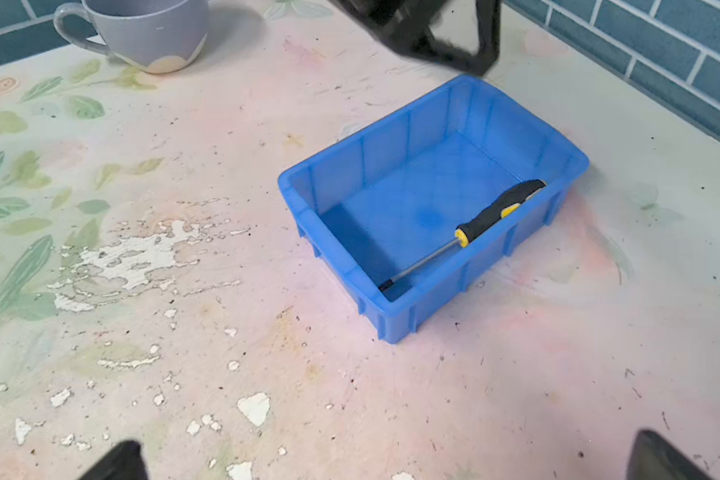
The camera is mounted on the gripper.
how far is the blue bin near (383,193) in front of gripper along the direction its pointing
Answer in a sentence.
Measured along the approach axis, the fingertips are short of the blue bin near (383,193) by 308 millimeters.
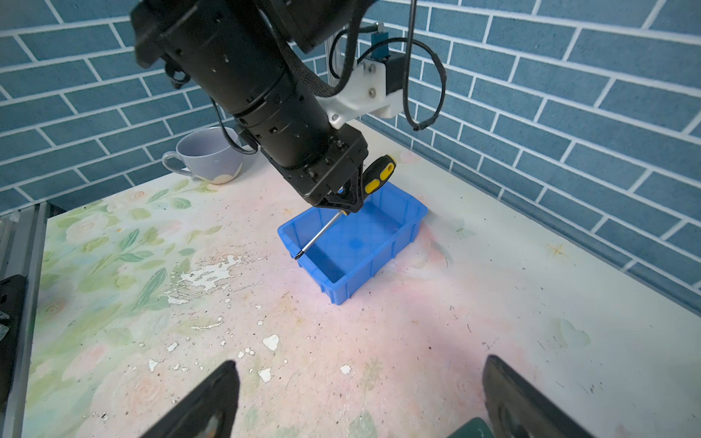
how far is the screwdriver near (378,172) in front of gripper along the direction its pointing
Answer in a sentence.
Measured along the approach axis, the fingertips are short of the screwdriver near (378,172) by 160 millimeters.
